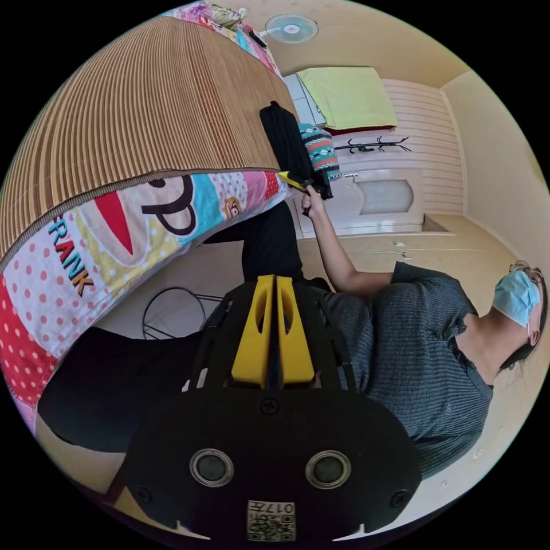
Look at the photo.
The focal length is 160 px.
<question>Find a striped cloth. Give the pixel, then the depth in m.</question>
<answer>(319, 152), 0.592 m</answer>
